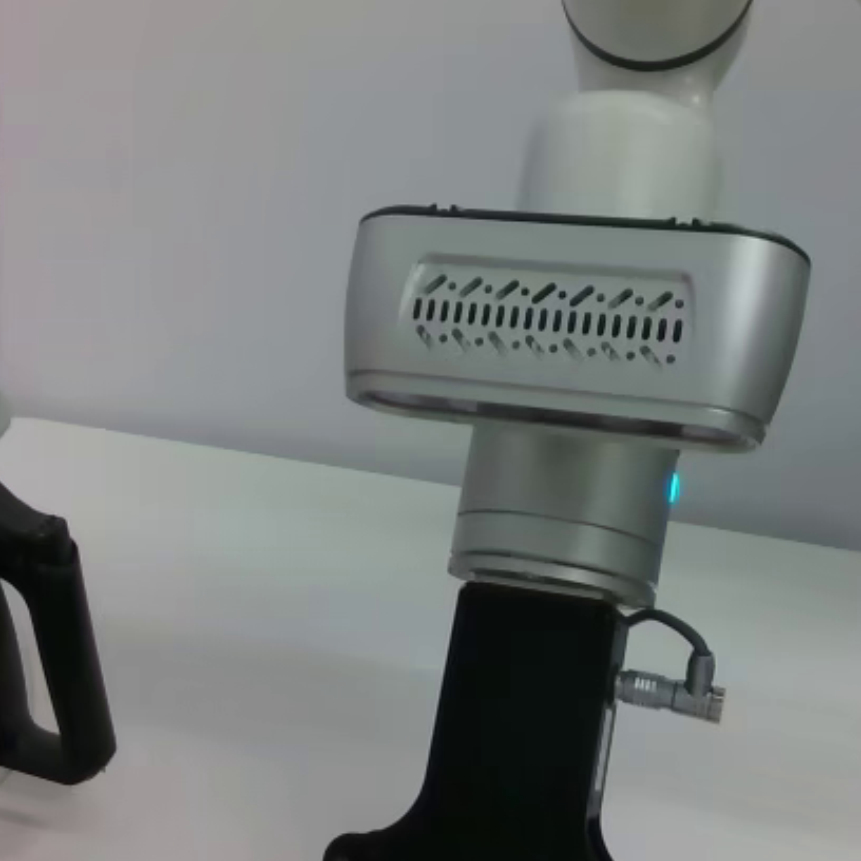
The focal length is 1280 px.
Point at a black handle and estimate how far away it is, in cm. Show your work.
Position in the image: (24, 547)
Edge pixels: (1, 485), (60, 780)
Size in pixels = sqrt((60 - 1)^2 + (780 - 485)^2) = 301 px
Physical size: about 10.2 cm
Depth = focal length * physical size / size in pixels = 1280 * 10.2 / 301 = 43.4 cm
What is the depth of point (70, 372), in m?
0.839
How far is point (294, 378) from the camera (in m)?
0.824
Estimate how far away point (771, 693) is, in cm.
60.1
